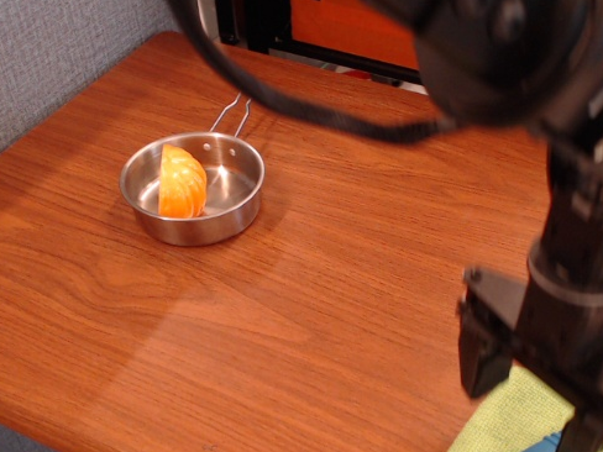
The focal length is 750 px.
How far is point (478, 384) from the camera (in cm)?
36.1
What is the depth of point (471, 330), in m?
0.338
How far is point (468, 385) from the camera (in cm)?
36.6
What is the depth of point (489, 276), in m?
0.337
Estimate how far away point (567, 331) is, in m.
0.290
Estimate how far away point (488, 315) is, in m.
0.338
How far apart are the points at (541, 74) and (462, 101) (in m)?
0.019
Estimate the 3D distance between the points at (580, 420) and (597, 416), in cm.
0.7
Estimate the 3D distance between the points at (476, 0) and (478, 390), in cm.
24.6
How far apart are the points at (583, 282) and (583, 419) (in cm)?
6.9
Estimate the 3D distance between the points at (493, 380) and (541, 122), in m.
0.200
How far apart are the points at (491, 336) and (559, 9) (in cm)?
19.5
